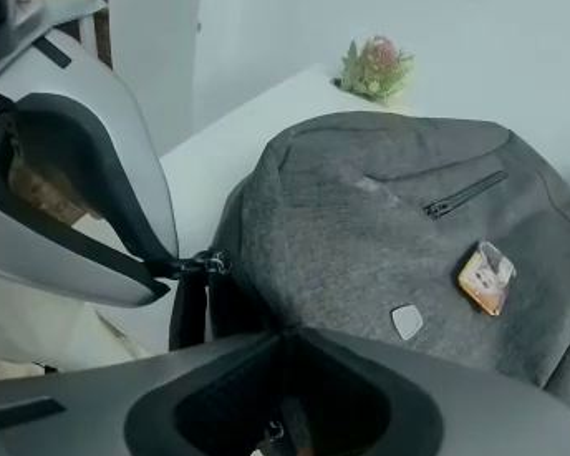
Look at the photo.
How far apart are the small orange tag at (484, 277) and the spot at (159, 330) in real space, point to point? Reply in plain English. A string stretched from the small orange tag at (484, 277) to the spot at (159, 330) would measure 23 cm.
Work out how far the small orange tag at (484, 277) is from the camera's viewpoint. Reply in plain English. The estimated depth of the small orange tag at (484, 277) from the camera is 16 cm.
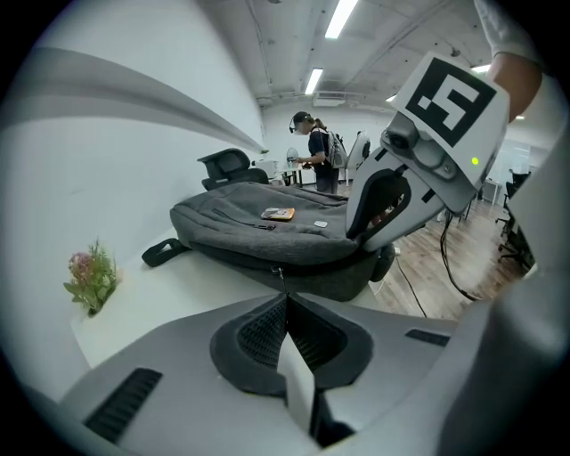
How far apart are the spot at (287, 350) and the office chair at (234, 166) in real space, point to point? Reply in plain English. A string stretched from the spot at (287, 350) to the office chair at (234, 166) would measure 84 cm.
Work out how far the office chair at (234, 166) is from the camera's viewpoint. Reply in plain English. The estimated depth of the office chair at (234, 166) from the camera is 72 cm.
